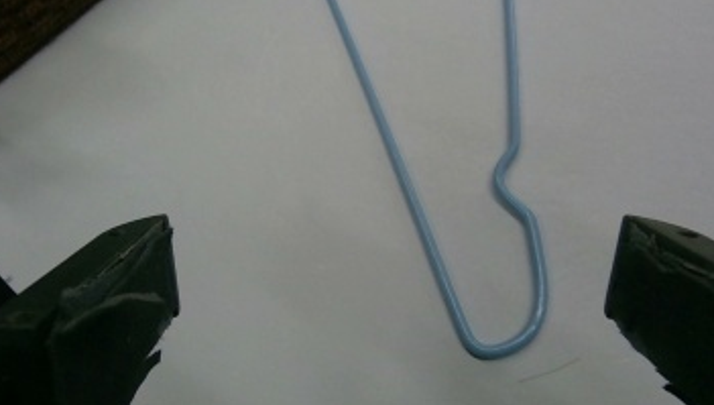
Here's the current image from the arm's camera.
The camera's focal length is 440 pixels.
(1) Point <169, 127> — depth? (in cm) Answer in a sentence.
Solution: In this image, the depth of point <169, 127> is roughly 25 centimeters.
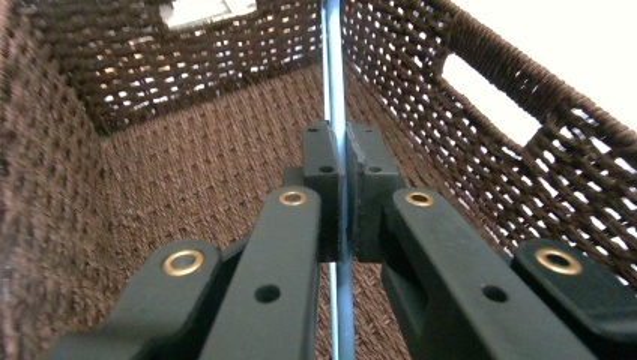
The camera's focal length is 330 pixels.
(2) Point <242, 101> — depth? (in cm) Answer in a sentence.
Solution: In this image, the depth of point <242, 101> is roughly 32 centimeters.
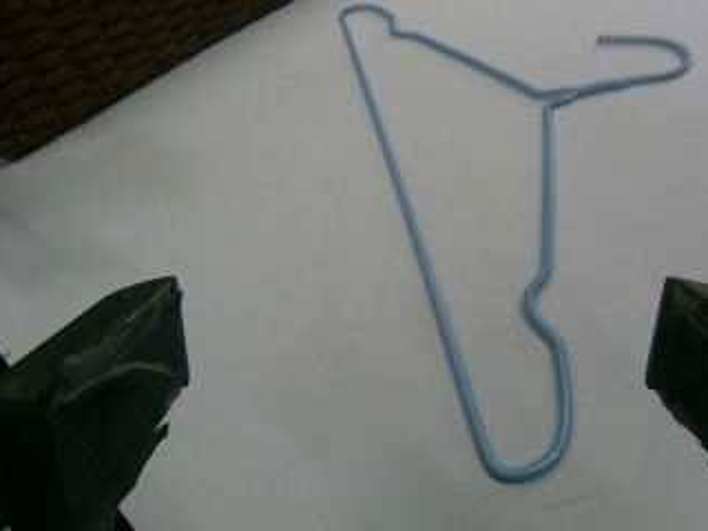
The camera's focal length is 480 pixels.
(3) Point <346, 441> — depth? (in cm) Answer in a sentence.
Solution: In this image, the depth of point <346, 441> is roughly 18 centimeters.
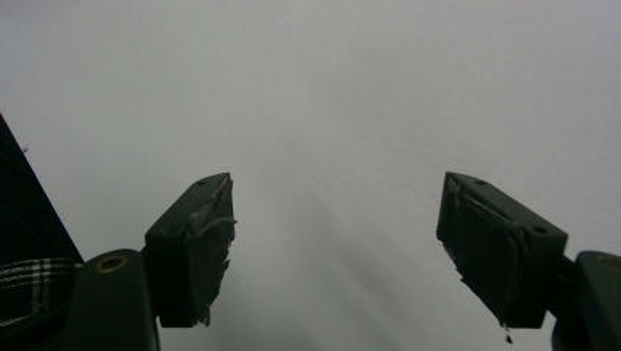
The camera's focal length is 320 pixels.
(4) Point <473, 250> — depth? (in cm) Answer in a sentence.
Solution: In this image, the depth of point <473, 250> is roughly 8 centimeters.
